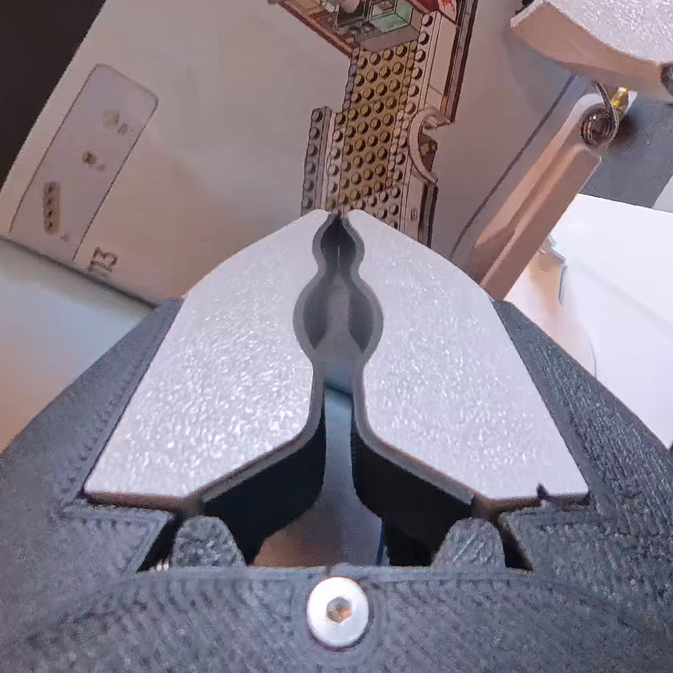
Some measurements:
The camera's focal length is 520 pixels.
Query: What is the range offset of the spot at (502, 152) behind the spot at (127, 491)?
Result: 8.8 cm
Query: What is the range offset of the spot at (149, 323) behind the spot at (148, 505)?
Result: 2.3 cm
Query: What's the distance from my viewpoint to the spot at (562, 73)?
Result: 15.0 cm
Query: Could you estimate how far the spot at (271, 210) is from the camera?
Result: 14.6 cm
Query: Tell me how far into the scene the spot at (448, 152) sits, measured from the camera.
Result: 15.3 cm
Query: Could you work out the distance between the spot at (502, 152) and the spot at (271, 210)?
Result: 7.5 cm
